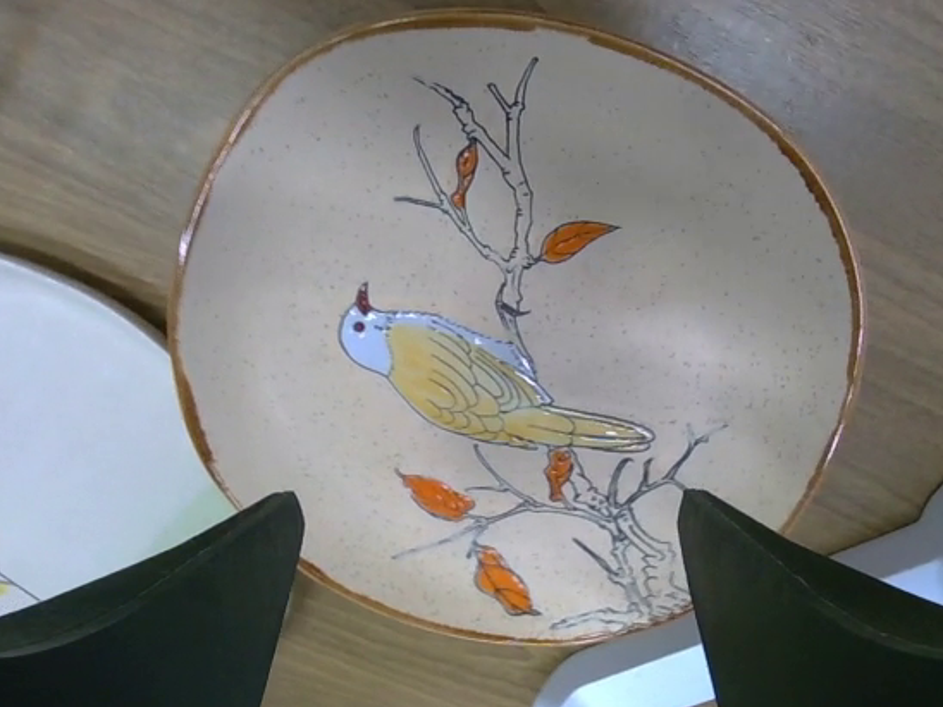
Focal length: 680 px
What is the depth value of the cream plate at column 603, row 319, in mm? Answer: about 199 mm
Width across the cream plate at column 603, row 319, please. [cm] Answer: about 18.9 cm
